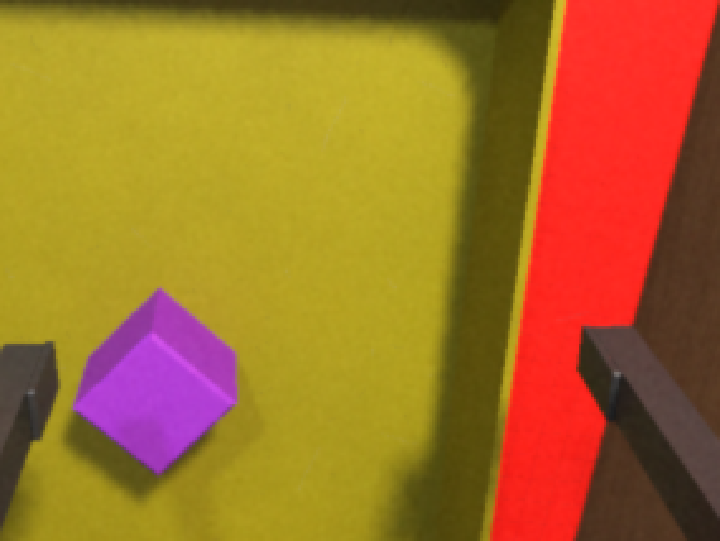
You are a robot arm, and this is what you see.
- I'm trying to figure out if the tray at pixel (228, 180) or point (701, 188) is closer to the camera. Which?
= tray at pixel (228, 180)
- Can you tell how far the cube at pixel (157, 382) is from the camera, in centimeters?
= 23.4
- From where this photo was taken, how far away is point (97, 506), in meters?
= 0.281
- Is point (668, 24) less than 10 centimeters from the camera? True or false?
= False
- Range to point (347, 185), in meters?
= 0.252
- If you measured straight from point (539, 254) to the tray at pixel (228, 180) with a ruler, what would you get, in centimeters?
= 9.4
